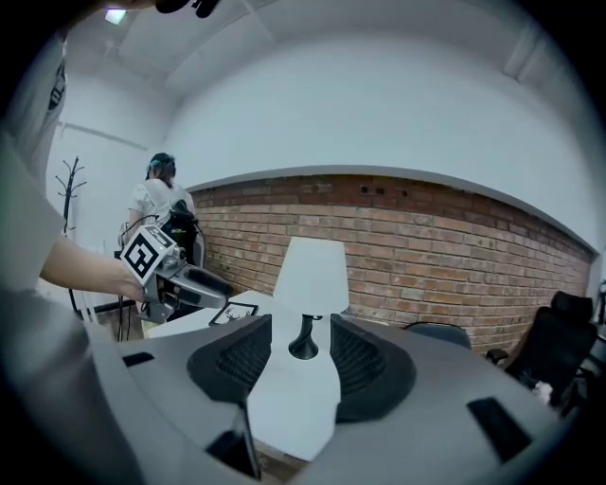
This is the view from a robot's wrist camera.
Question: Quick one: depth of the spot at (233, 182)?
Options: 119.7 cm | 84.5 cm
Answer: 84.5 cm

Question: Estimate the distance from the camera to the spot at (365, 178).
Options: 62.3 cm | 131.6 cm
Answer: 62.3 cm

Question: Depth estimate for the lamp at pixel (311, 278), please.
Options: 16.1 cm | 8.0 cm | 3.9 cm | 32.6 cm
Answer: 32.6 cm

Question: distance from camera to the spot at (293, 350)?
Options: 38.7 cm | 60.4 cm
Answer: 38.7 cm

